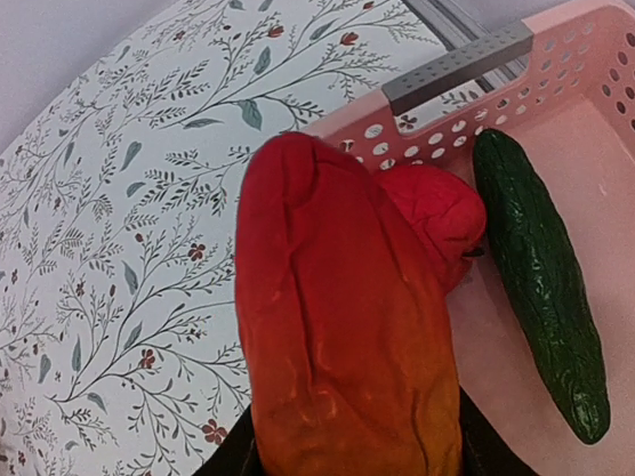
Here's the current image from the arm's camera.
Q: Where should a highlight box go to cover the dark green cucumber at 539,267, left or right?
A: right
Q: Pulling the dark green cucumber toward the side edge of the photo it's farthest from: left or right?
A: left
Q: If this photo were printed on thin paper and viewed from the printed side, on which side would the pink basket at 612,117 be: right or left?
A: right
